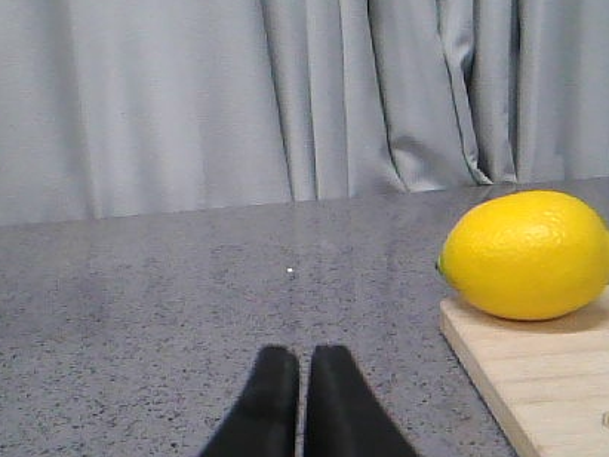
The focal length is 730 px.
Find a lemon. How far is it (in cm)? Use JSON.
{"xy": [529, 254], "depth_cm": 35.6}
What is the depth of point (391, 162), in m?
0.746
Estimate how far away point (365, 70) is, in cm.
70.0
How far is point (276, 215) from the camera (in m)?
0.685
